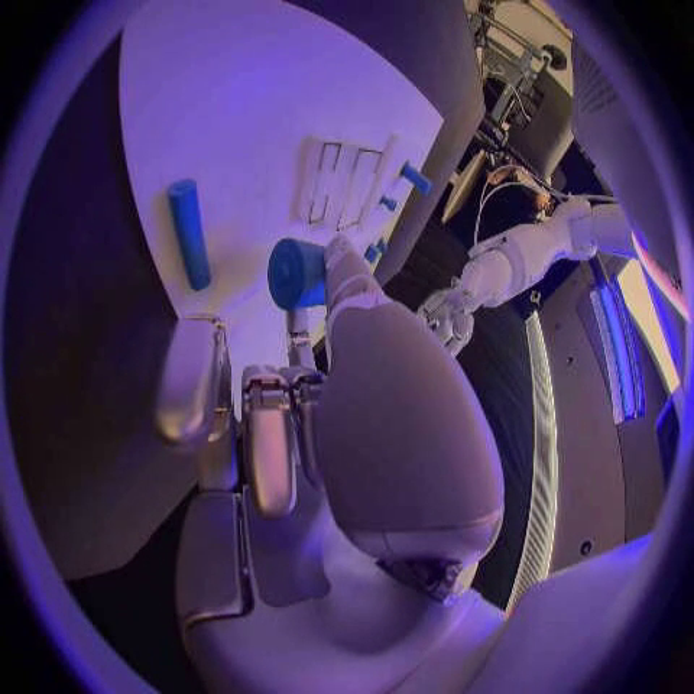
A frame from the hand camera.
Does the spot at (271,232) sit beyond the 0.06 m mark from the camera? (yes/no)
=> yes
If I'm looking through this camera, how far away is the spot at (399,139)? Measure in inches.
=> ~6.8 in
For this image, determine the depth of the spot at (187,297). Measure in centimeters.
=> ~10.4 cm
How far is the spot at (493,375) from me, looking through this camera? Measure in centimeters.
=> ~131.6 cm
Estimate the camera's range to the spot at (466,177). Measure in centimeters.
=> ~116.3 cm
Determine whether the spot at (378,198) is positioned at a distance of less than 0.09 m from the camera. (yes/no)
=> no
